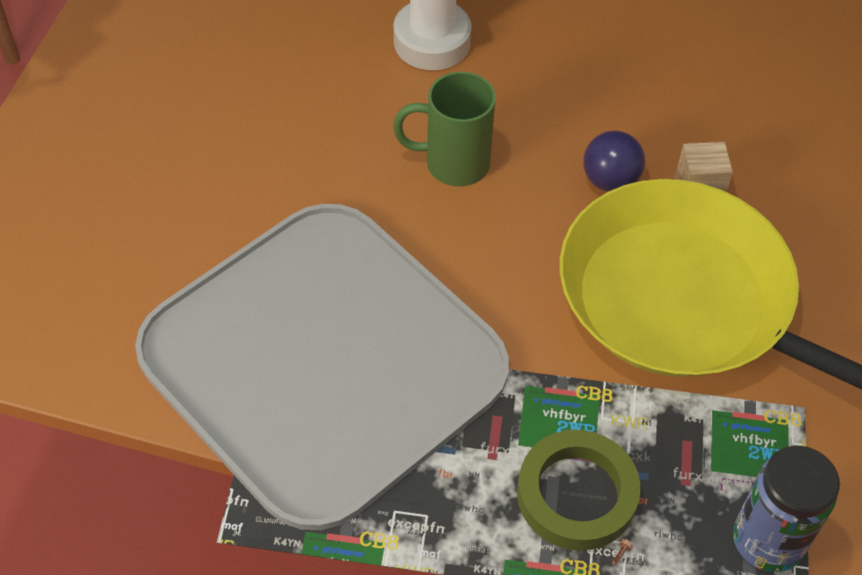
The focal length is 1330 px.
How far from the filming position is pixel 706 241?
4.625 feet

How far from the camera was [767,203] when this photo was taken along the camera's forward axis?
1.445 meters

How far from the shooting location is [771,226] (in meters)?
1.370

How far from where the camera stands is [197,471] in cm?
200.5

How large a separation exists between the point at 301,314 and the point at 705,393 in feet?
1.350

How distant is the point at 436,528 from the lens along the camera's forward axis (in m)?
1.222

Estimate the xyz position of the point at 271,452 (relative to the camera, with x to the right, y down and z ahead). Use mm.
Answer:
(-151, 156, 1260)

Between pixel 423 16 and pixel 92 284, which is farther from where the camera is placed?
pixel 423 16

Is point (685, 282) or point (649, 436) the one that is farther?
point (685, 282)

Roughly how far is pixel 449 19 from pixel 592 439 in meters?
0.537

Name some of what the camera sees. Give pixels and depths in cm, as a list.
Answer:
- bolt (624,547): 120.6 cm

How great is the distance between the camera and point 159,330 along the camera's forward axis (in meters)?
1.335

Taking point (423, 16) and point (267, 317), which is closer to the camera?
point (267, 317)

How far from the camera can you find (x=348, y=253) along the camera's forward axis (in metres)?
1.393

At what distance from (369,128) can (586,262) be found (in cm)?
29.8

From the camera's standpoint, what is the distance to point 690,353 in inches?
52.36

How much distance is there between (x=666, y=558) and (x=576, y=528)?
89mm

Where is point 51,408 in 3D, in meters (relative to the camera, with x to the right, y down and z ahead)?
(-0.368, 0.117, 1.288)
